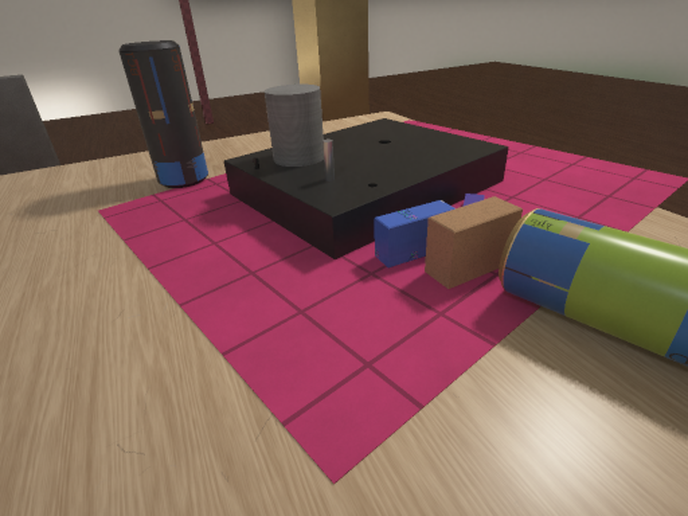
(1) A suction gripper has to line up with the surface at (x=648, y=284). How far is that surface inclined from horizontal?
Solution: around 51°
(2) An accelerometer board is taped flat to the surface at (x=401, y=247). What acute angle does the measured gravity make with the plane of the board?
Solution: around 0°
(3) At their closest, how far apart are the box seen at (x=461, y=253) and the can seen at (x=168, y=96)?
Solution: around 11 inches
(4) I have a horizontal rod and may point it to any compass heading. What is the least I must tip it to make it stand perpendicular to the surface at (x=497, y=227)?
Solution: around 0°
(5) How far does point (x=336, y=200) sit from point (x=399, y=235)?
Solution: around 2 inches
